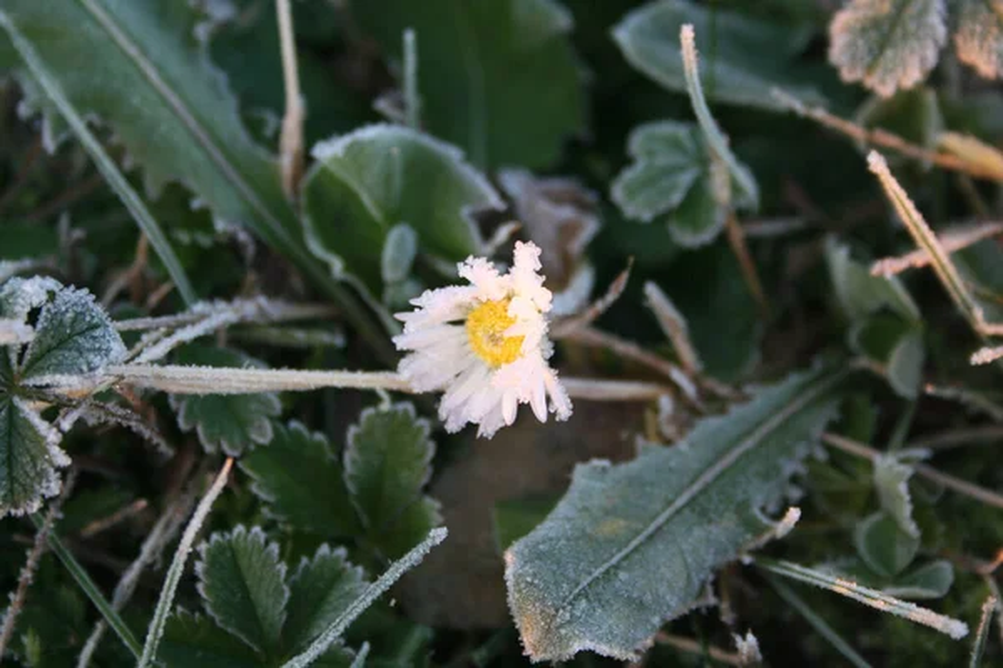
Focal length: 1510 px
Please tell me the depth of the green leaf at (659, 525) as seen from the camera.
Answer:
In camera coordinates, the green leaf at (659, 525) has a depth of 17.2cm.
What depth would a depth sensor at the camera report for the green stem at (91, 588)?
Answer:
Looking through the camera, the green stem at (91, 588) is about 16.5cm away.
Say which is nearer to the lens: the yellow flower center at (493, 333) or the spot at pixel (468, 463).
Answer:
Out of the yellow flower center at (493, 333) and the spot at pixel (468, 463), closest to the camera is the yellow flower center at (493, 333).
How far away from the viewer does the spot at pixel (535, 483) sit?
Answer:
The spot at pixel (535, 483) sits 19.4cm from the camera.
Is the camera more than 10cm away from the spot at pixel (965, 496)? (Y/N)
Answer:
Y.
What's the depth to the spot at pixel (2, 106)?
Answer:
The spot at pixel (2, 106) appears at a camera distance of 20.8cm.
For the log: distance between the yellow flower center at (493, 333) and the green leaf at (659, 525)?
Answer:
The 3D distance between the yellow flower center at (493, 333) and the green leaf at (659, 525) comes to 3.1cm.
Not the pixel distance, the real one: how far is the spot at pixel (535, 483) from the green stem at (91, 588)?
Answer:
Measured in 3D, the distance from the spot at pixel (535, 483) to the green stem at (91, 588) is 5.8cm.
